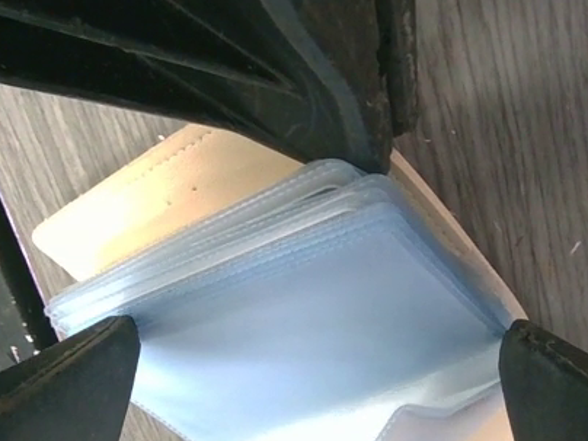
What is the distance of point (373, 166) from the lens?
0.115 meters

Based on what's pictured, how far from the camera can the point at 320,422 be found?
0.163m

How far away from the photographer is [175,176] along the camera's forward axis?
16.7 cm

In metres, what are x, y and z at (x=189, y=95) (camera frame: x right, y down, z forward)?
(-0.017, -0.021, 0.109)

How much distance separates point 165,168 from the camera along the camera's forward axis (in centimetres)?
16.8

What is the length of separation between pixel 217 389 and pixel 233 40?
0.097 metres

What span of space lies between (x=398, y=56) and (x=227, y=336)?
0.256 feet

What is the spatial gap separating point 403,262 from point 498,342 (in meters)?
0.035

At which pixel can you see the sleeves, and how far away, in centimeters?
(299,320), 14.0 centimeters

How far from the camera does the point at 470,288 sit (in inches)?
5.17

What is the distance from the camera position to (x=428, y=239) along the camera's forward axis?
0.124 metres

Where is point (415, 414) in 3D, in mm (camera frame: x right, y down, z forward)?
(31, 49, 154)

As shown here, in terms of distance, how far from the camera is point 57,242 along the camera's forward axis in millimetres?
185

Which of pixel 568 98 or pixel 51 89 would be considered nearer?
pixel 51 89

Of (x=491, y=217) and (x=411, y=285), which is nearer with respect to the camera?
(x=411, y=285)

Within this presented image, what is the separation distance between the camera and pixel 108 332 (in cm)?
13.4

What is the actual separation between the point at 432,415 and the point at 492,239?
4.7 centimetres

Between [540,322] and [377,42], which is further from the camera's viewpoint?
[540,322]
